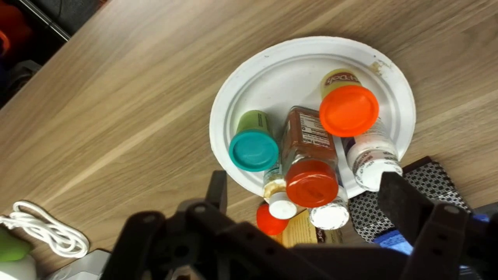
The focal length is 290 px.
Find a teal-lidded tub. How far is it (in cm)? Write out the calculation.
Pixel: (253, 150)
Endpoints: (240, 116), (261, 171)
Apparent size = sqrt((261 - 240)**2 + (171 - 116)**2) = 59 px
Actual size ~ 6.4 cm
Depth = focal length * actual size / apparent size = 290 * 6.4 / 59 = 31.5 cm
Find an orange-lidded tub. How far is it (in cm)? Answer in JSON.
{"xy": [349, 110], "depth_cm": 25.3}
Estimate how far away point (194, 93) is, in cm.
31.9
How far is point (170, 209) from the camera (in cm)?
43.7
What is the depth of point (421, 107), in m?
0.30
